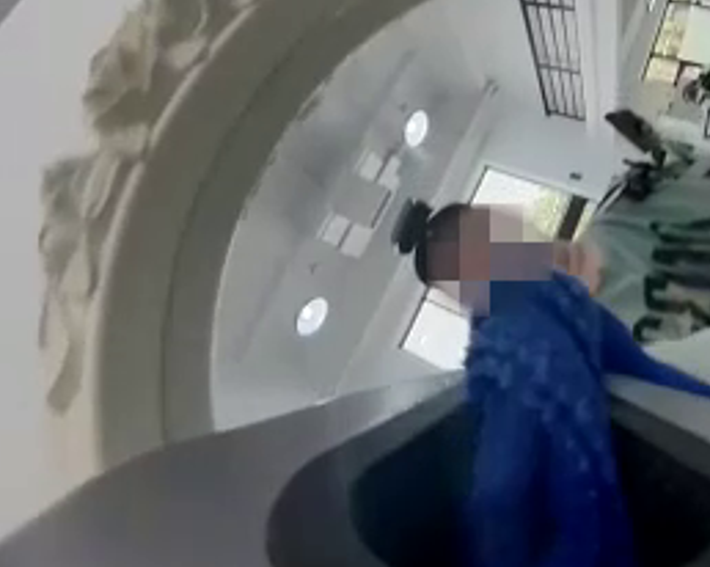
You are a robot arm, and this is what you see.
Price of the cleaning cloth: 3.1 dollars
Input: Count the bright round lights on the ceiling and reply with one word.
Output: Two
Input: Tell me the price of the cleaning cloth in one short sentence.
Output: The cleaning cloth costs 3.1 dollars.
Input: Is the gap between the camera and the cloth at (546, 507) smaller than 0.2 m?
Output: yes
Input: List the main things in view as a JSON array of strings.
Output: ["carved curved frame", "person with a hair bun", "person in a shirt with lettering", "textured fabric", "round ceiling lights", "windows"]
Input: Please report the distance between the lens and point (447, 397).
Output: 0.096 m
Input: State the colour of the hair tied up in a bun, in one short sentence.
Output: The hair is black.
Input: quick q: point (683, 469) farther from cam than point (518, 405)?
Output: no
